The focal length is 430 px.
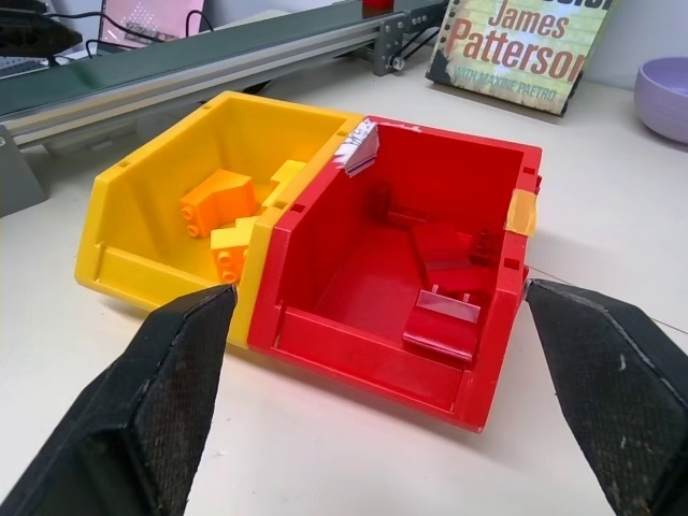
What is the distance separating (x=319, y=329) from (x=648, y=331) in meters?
0.149

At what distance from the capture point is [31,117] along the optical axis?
12.65 inches

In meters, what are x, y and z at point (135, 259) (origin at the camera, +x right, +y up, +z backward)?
(-0.113, -0.001, -0.235)

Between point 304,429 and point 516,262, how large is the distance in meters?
0.132

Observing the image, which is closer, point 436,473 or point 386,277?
point 436,473

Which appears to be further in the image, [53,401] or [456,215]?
[456,215]

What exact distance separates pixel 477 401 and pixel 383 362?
0.145ft

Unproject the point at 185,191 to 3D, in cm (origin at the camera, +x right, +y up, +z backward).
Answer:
(-10.9, 4.7, -30.2)

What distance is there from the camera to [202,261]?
296 mm

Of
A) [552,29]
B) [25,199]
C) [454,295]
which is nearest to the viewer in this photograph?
[454,295]

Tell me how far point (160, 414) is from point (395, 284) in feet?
0.743

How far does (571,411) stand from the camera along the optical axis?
3.25 inches

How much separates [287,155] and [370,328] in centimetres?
16.0

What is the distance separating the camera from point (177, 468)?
0.069 metres

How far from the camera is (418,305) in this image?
197mm

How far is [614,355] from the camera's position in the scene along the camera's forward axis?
2.79 inches

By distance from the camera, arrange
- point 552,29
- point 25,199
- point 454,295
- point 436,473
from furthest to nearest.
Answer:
point 552,29 → point 25,199 → point 454,295 → point 436,473

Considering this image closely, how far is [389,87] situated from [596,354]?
0.521 m

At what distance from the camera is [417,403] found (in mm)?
193

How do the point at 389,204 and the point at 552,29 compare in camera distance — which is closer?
the point at 389,204

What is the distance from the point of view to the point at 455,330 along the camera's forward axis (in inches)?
7.41

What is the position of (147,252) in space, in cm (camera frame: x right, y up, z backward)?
(-12.6, 0.4, -27.8)

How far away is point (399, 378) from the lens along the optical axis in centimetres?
19.7
